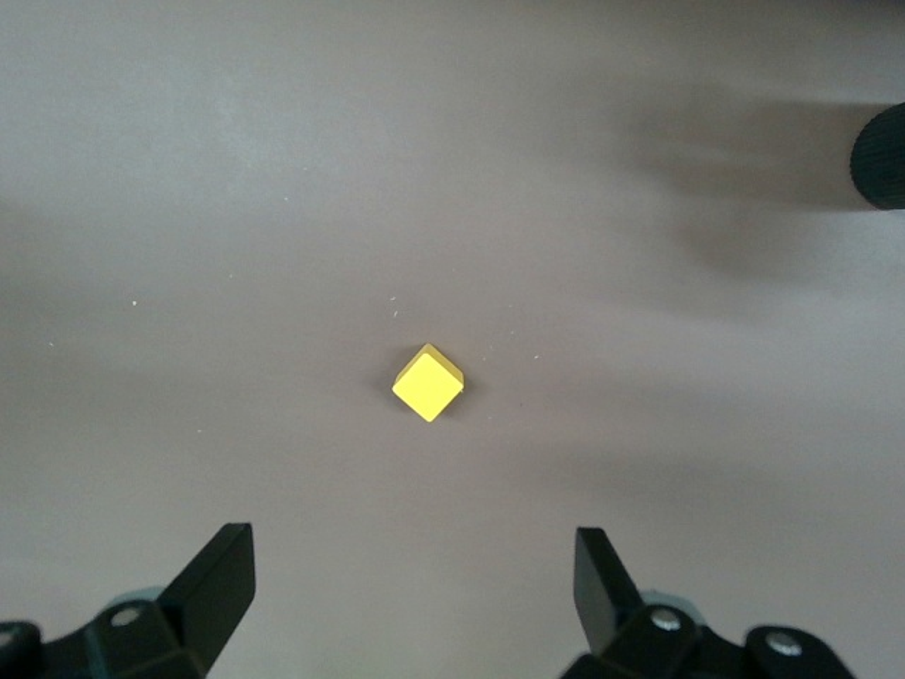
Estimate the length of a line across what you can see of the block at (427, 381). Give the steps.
Actual size ≈ 5.3 cm
Edges: (409, 363), (449, 403)
Size in the image = √((449 − 409)² + (403 − 363)²) = 57 px
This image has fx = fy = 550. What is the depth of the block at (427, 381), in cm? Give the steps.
Distance = focal length × actual size ÷ size in the image = 550 × 5.3 ÷ 57 = 51.1 cm
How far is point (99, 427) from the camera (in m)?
0.580
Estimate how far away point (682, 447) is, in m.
0.570
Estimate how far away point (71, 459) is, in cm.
58.8
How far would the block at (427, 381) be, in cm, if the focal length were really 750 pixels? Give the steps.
Distance = focal length × actual size ÷ size in the image = 750 × 5.3 ÷ 57 = 69.7 cm
